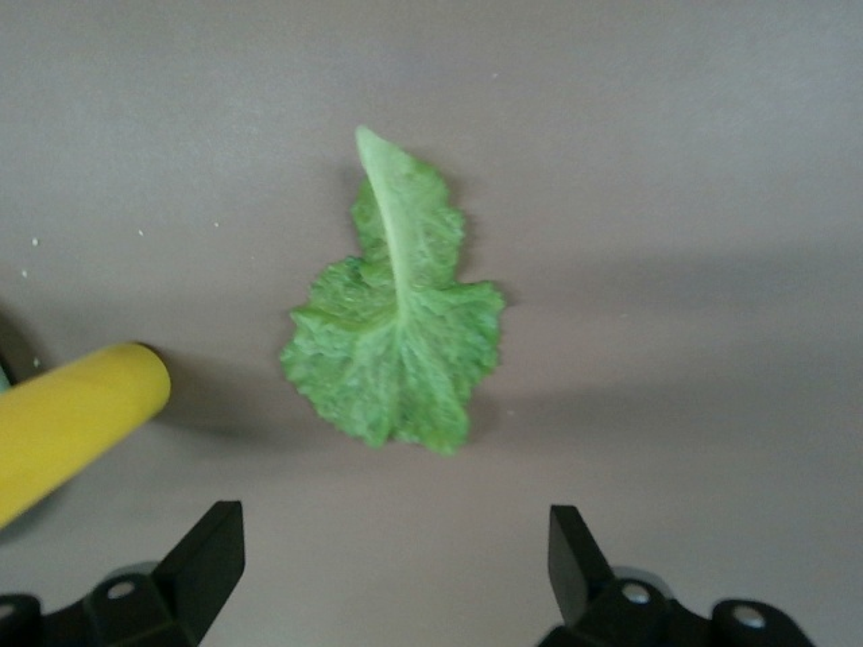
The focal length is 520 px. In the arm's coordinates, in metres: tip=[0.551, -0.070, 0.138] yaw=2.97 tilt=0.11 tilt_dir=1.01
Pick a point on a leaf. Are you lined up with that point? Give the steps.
Leaf: at (387, 353)
Going straight down, the gripper lands at: (422, 385)
Error right in the image: about -0.018 m
Error up in the image: about 0.019 m
Image right, in the arm's axes = (cos(yaw), sin(yaw)) = (cos(2.97), sin(2.97)) = (-0.985, 0.171)
Image up, in the arm's axes = (-sin(yaw), cos(yaw)) = (-0.171, -0.985)
Move = error right * image right + error up * image up = -0.018 * (-0.985, 0.171) + 0.019 * (-0.171, -0.985) = (0.014, -0.022) m
New position = tip + move = (0.551, -0.070) + (0.014, -0.022) = (0.565, -0.092) m
Length of the move = sqrt(0.014^2 + (-0.022)^2) = 0.026 m
Lined up (within 0.02 m)? 0.026 >= 0.02, so no
